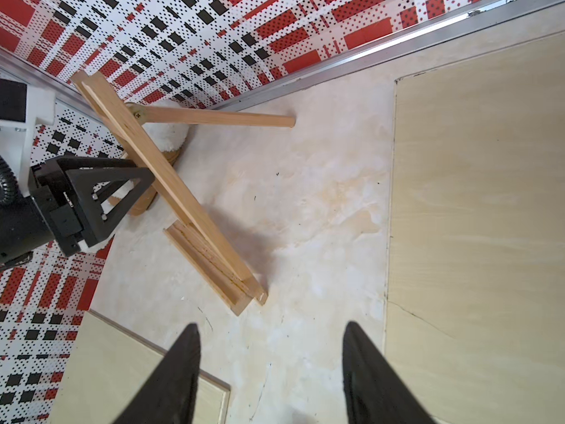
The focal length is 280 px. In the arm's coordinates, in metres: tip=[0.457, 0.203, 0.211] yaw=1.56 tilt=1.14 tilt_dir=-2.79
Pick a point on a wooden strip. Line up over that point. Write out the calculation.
Wooden strip: pixel (94, 87)
Spot straight below the gripper: (414, 359)
Gap right in the picture ≈ -0.128 m
Gap up in the picture ≈ 0.162 m
Picture right, in the arm's axes = (cos(yaw), sin(yaw)) = (cos(1.56), sin(1.56)) = (0.011, 1.000)
Picture up, in the arm's axes = (-sin(yaw), cos(yaw)) = (-1.000, 0.011)
Move = gap right × picture right + gap up × picture up = -0.128 × (0.011, 1.000) + 0.162 × (-1.000, 0.011) = (-0.163, -0.126) m
Goal = tip + move = (0.457, 0.203) + (-0.163, -0.126) = (0.294, 0.077) m
Distance to move = √((-0.163)² + (-0.126)²) = 0.206 m
Lined up to begin with (within 0.02 m)? 0.206 ≥ 0.02, so no
